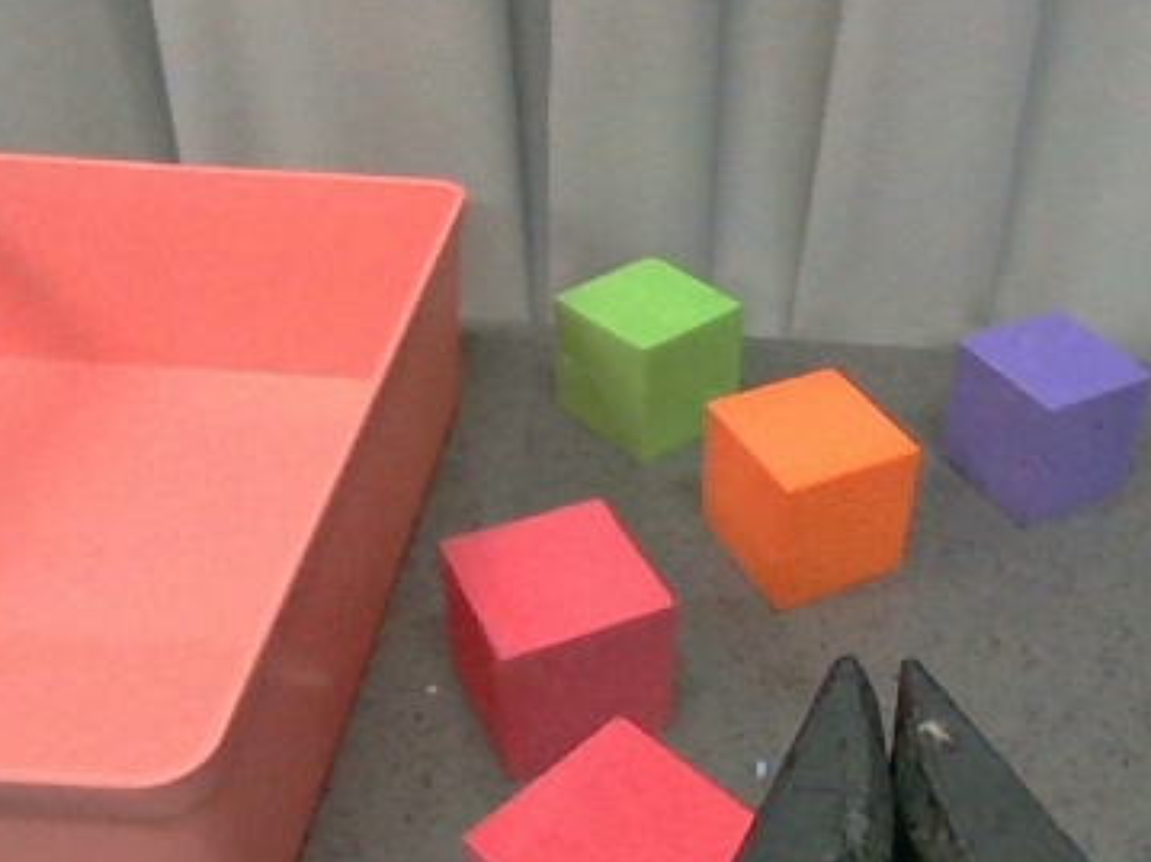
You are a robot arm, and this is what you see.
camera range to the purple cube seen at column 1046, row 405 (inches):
21
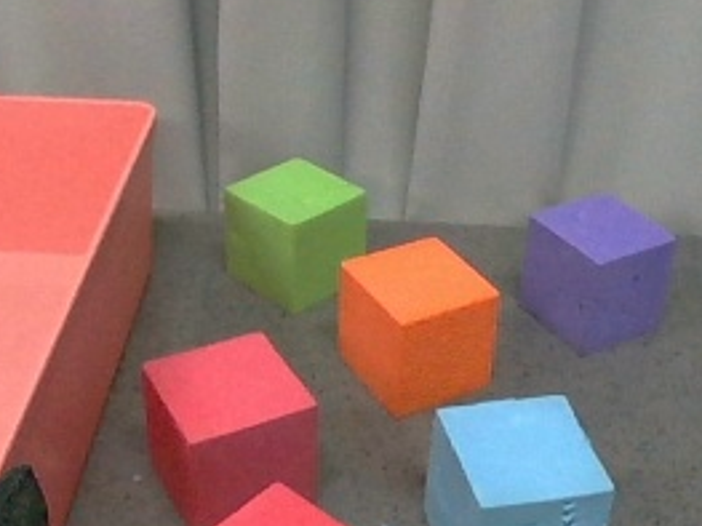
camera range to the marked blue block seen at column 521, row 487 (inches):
17
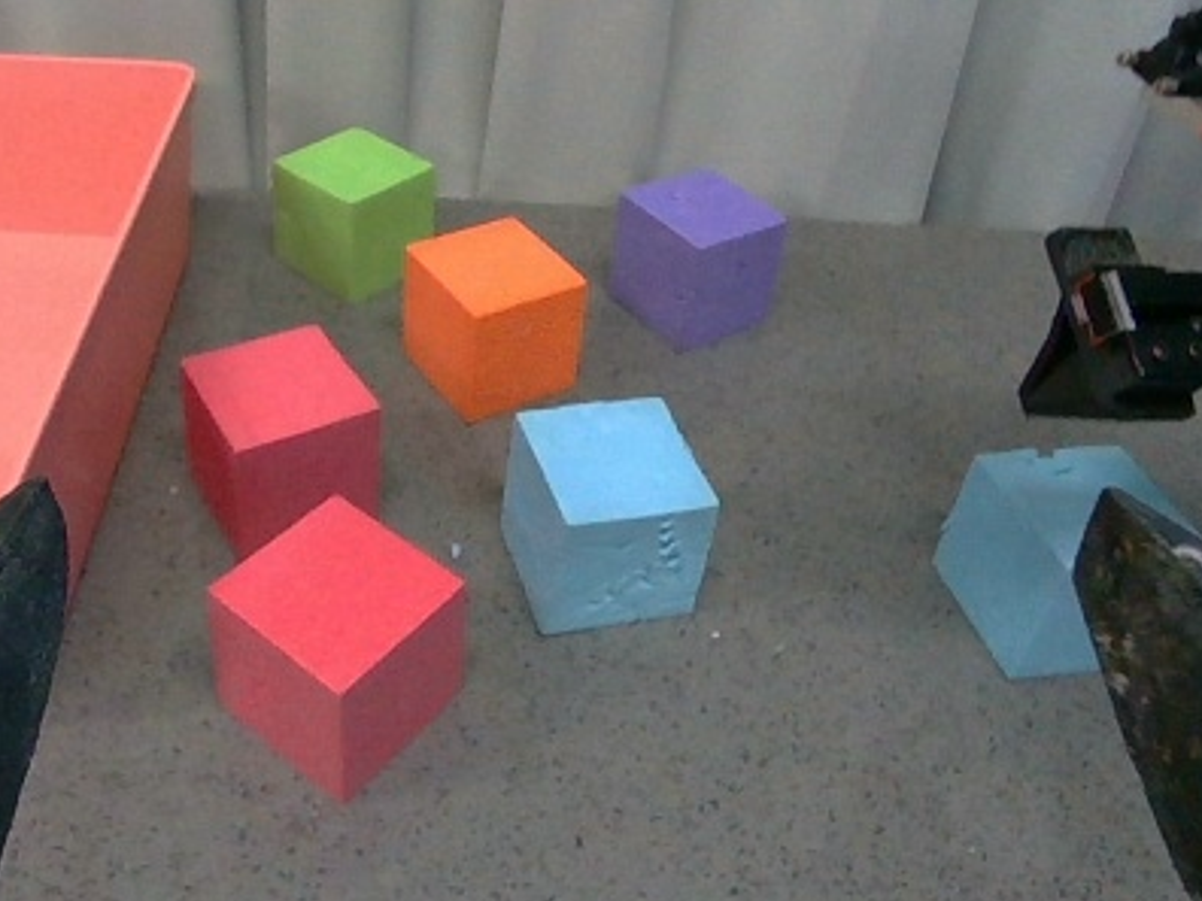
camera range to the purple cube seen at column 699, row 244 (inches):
23
